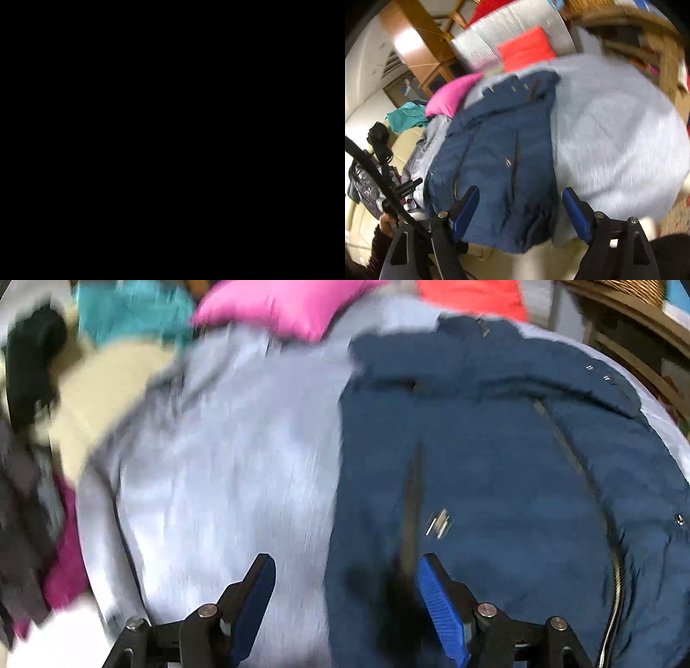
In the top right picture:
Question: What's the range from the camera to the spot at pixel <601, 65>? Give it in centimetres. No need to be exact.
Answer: About 35 cm from the camera.

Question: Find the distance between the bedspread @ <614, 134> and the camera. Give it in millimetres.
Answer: About 171 mm.

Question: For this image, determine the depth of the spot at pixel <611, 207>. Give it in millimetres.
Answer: 120 mm, roughly.

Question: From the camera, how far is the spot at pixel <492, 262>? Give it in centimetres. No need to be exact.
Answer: Looks like 49 cm.

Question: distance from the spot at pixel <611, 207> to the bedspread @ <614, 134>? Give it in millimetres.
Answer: Just about 116 mm.

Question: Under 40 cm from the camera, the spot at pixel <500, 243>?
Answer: Yes.

